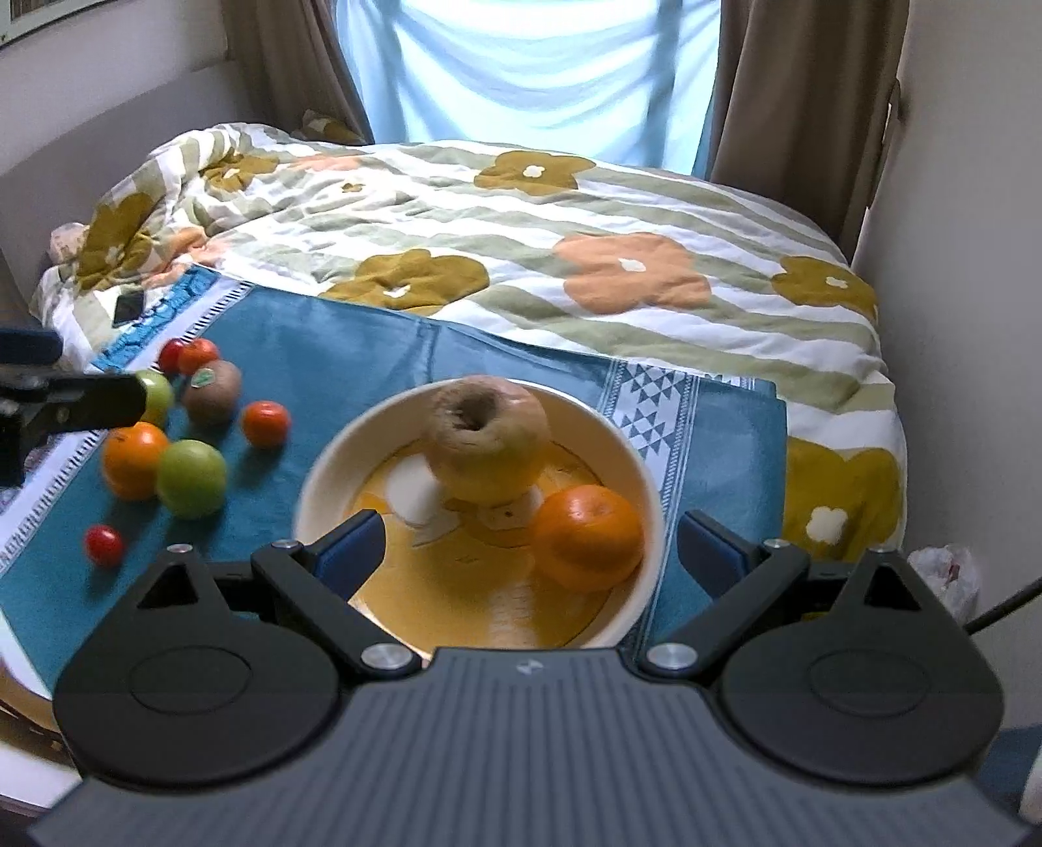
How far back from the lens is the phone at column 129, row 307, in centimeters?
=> 78.2
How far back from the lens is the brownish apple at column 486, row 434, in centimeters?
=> 25.2
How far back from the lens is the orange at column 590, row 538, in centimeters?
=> 22.9
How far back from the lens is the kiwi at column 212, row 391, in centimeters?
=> 31.6
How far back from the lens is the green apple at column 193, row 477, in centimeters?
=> 25.4
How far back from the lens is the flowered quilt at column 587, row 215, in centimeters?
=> 96.8
